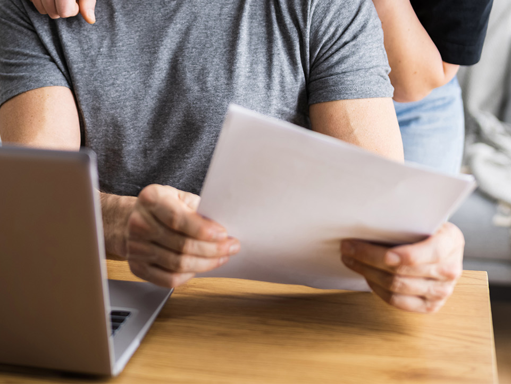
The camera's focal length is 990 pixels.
[request] I'd like to know the distance between the white paper seen at (315,202) and the point at (58,275). I need it in centimetres. No need to be exact.
[reply] ~28 cm.
[request] Of the two, the point at (56,172) and the point at (181,42), which is closest to the camera?
[reply] The point at (56,172).
[request] As seen in the photo, which lies farther from the camera: the white paper seen at (315,202) or the point at (465,56)?
[reply] The point at (465,56).
[request] In three-dimensional space, how far apart are the point at (56,172) and the point at (181,42)? I need it in centimetres. No need to be exact.
[reply] ~74 cm.
[request] How far off is the point at (58,275) from whoever took this picture? I need it in centimetres. No need to be exact.
[reply] ~95 cm.
